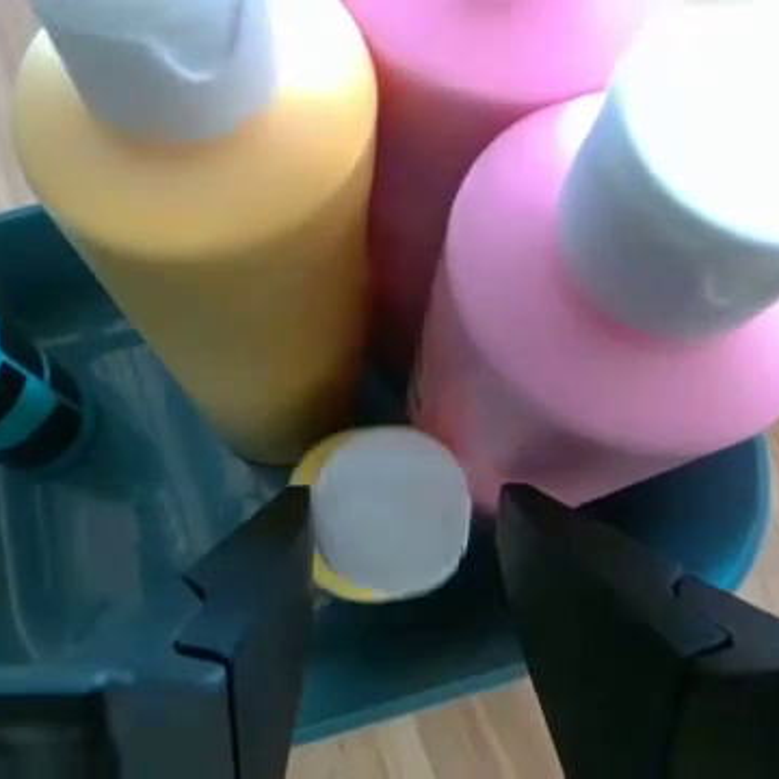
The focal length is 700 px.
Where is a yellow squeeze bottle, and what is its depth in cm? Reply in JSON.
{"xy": [195, 100], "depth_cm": 7.8}
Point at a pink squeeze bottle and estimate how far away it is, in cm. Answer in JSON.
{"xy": [667, 206], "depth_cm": 5.9}
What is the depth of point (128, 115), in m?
0.081
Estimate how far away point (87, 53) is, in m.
0.073
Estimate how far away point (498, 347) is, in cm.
8.3
